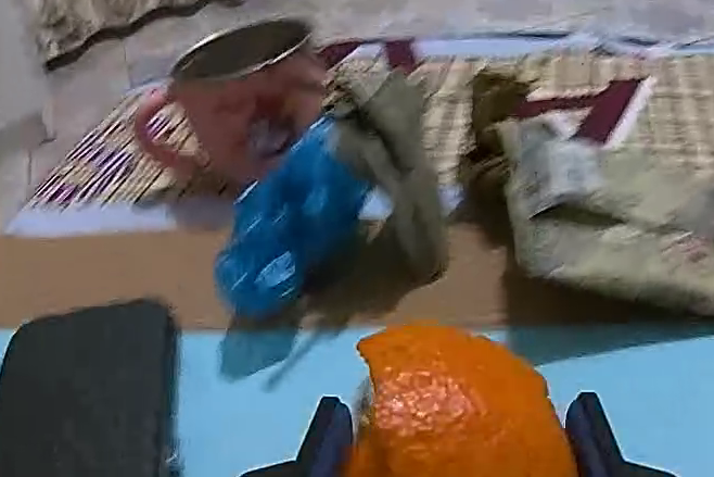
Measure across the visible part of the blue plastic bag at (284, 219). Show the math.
Real size ≈ 4.4 cm
Opposite edges: (250, 187), (327, 261)
Size in the image = √((327 - 250)² + (261 - 187)²) = 107 px
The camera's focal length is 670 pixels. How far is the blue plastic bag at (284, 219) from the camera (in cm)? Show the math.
Depth = focal length · real size / size in the image = 670 · 4.4 / 107 = 27.6 cm
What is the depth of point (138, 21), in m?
2.09
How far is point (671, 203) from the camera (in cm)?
27.5
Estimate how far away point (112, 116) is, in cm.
43.2
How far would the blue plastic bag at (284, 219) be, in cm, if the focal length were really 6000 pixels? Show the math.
Depth = focal length · real size / size in the image = 6000 · 4.4 / 107 = 246.7 cm
